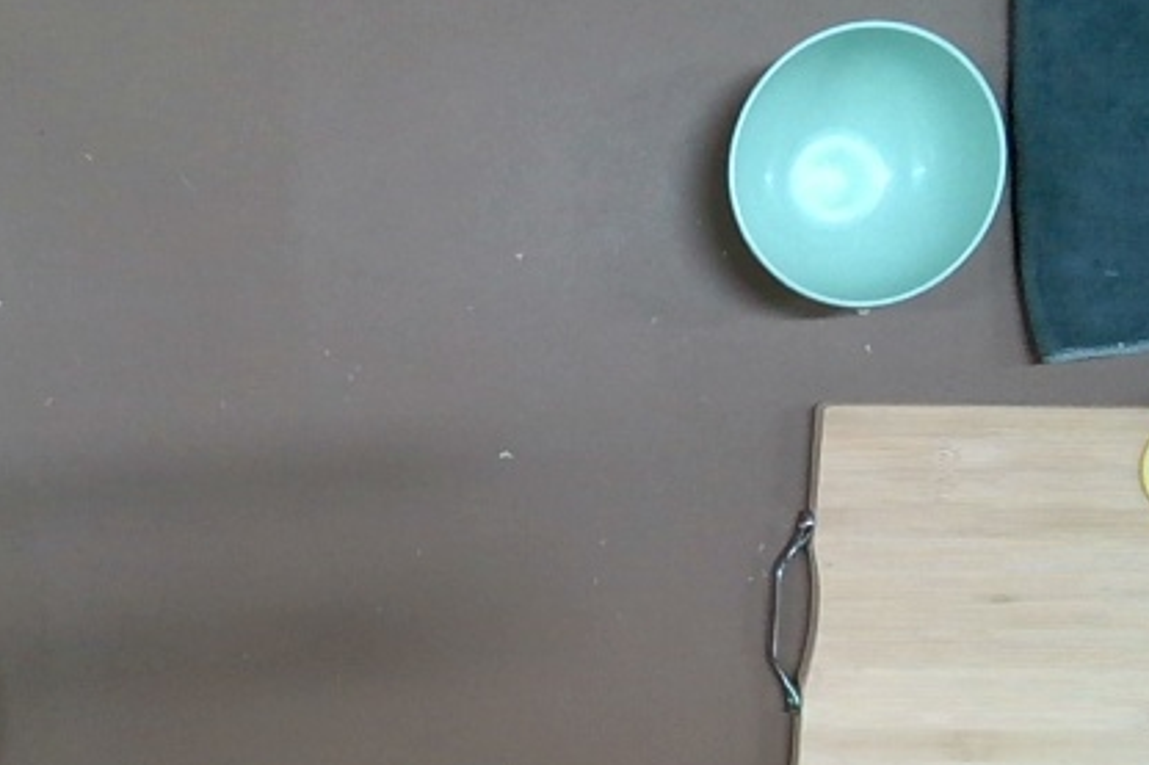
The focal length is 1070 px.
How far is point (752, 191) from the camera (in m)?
0.537
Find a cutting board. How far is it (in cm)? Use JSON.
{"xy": [1023, 633], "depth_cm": 59.6}
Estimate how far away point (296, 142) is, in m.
0.563
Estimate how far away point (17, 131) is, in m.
0.565
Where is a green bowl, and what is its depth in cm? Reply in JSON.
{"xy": [871, 144], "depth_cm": 54.2}
